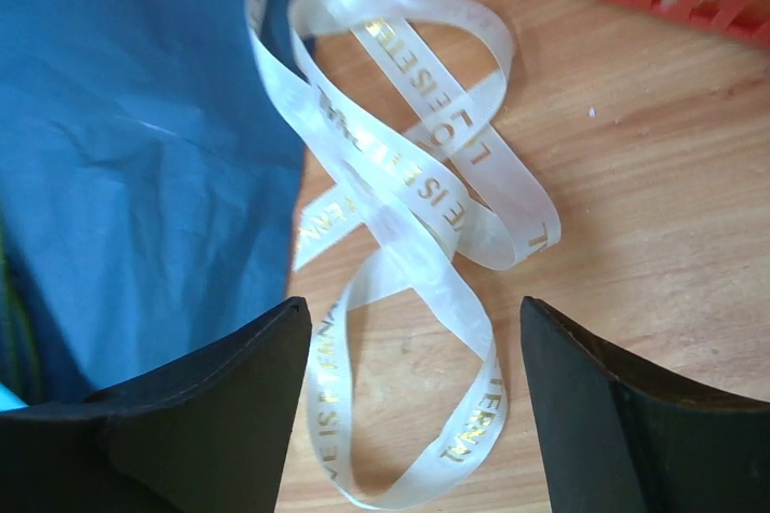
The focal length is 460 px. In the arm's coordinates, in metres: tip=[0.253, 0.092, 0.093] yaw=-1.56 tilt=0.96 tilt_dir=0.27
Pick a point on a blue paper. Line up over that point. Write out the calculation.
Blue paper: at (135, 146)
Going straight down, the gripper lands at: (456, 295)
Gap right in the image ~ -0.148 m
Gap up in the image ~ 0.073 m
Image right, in the arm's axes = (cos(yaw), sin(yaw)) = (cos(-1.56), sin(-1.56)) = (0.011, -1.000)
Image up, in the arm's axes = (-sin(yaw), cos(yaw)) = (1.000, 0.011)
Move = gap right * image right + gap up * image up = -0.148 * (0.011, -1.000) + 0.073 * (1.000, 0.011) = (0.071, 0.149) m
New position = tip + move = (0.253, 0.092) + (0.071, 0.149) = (0.324, 0.241) m
Length of the move = sqrt(0.071**2 + 0.149**2) = 0.165 m
Lined up already (within 0.02 m)? 0.165 >= 0.02, so no
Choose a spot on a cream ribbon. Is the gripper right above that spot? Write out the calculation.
Cream ribbon: at (399, 193)
Going straight down, the gripper lands at: (456, 295)
Gap right in the image ~ -0.024 m
Gap up in the image ~ 0.047 m
Image right, in the arm's axes = (cos(yaw), sin(yaw)) = (cos(-1.56), sin(-1.56)) = (0.011, -1.000)
Image up, in the arm's axes = (-sin(yaw), cos(yaw)) = (1.000, 0.011)
Move = gap right * image right + gap up * image up = -0.024 * (0.011, -1.000) + 0.047 * (1.000, 0.011) = (0.047, 0.025) m
New position = tip + move = (0.253, 0.092) + (0.047, 0.025) = (0.300, 0.117) m
Length of the move = sqrt(0.047**2 + 0.025**2) = 0.053 m
Lined up (within 0.02 m)? 0.053 >= 0.02, so no
